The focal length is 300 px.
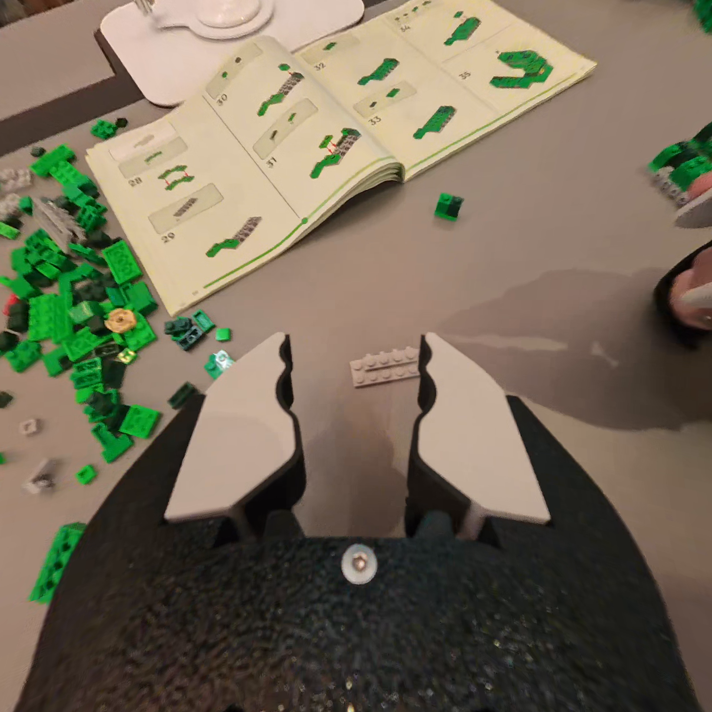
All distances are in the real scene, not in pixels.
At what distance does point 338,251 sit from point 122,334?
151 millimetres

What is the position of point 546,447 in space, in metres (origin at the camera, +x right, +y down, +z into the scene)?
(0.048, 0.023, 0.075)

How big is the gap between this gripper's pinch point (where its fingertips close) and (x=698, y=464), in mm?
195

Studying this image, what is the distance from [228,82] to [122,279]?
0.18 m

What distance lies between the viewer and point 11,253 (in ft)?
0.69

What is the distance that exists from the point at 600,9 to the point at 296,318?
0.41 meters

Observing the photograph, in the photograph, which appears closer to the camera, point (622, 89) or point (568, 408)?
point (568, 408)

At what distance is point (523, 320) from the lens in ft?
0.62

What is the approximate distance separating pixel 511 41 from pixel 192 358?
381 mm

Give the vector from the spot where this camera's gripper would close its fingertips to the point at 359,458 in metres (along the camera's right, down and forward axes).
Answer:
(0.001, 0.066, 0.023)

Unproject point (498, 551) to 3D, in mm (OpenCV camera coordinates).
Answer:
(25, 34, 51)

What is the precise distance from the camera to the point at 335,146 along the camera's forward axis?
0.21 metres

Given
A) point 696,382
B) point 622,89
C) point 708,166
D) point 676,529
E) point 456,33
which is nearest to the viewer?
point 676,529

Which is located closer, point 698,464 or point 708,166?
point 698,464

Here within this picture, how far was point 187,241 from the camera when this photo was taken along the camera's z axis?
0.702 feet

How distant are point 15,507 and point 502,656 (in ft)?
0.81

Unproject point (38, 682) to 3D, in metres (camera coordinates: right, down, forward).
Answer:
(-0.044, 0.045, 0.041)

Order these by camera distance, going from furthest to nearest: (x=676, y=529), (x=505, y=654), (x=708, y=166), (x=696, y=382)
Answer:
1. (x=708, y=166)
2. (x=696, y=382)
3. (x=676, y=529)
4. (x=505, y=654)

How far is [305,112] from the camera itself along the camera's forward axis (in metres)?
0.22

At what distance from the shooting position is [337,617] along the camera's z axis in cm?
4.4

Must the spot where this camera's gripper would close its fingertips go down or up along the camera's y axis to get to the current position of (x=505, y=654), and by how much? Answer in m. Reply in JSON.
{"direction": "down", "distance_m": 0.049}

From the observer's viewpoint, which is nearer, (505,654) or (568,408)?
(505,654)

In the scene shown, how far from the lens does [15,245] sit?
0.22 meters

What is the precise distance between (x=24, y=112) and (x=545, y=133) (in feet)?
1.47

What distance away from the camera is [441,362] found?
0.350 ft

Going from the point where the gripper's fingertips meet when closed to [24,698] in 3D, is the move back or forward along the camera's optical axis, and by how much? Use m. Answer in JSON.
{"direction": "back", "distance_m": 0.104}

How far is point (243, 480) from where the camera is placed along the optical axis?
6.7cm
